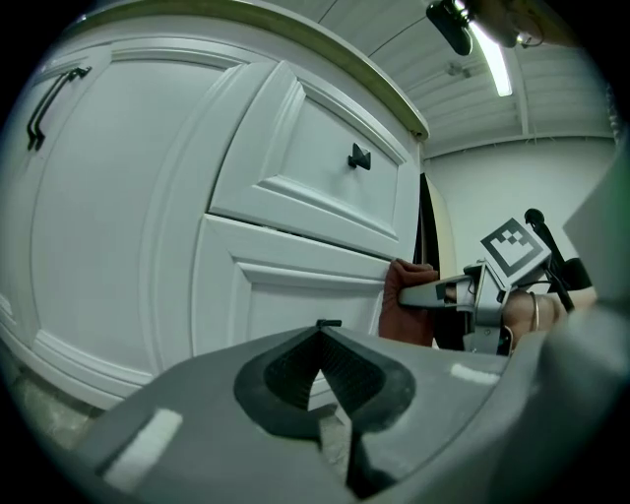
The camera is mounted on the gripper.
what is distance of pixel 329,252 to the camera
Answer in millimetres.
163 mm

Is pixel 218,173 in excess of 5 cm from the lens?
Yes

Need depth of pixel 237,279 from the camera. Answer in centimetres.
11.9 cm

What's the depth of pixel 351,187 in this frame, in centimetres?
18.3 cm

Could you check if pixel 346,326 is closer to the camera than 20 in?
Yes

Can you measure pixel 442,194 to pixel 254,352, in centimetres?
295.0 cm

